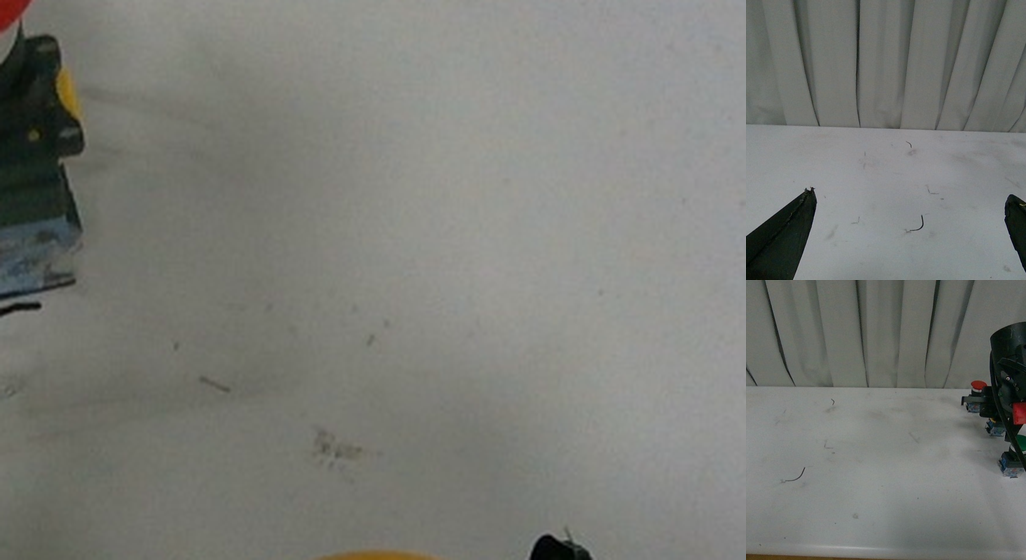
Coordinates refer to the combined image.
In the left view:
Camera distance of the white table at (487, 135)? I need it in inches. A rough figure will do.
The white table at (487, 135) sits about 9 inches away.
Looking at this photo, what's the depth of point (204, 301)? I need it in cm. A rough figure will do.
That's 19 centimetres.
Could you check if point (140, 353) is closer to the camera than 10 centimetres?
No.
